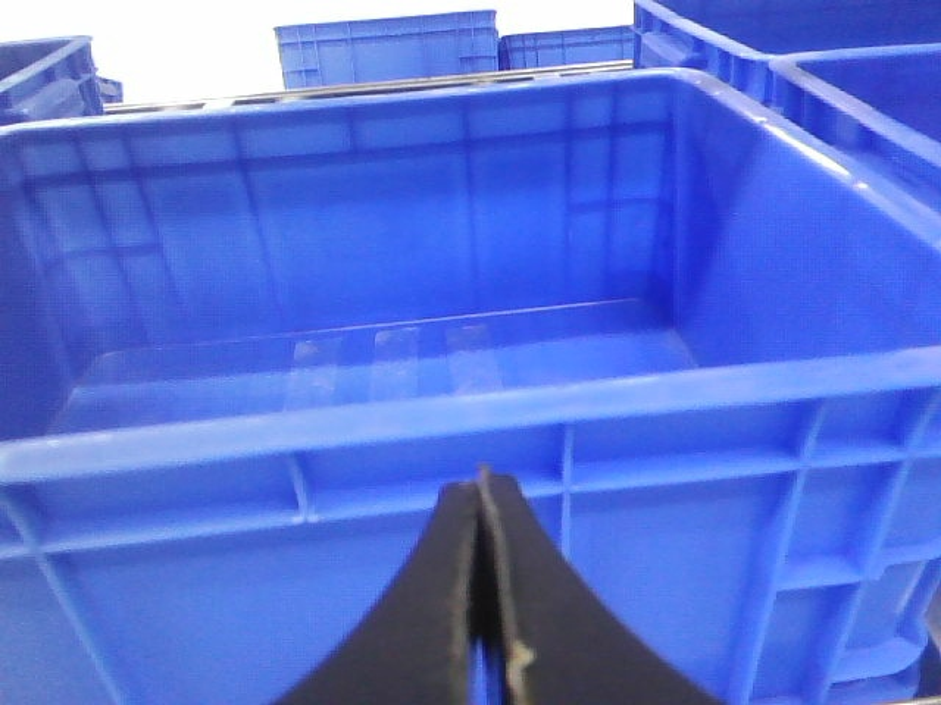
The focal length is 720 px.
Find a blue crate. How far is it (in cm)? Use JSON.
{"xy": [452, 43], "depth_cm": 141.1}
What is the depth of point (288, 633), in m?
0.22
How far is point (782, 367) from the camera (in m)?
0.18
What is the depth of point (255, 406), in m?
0.46
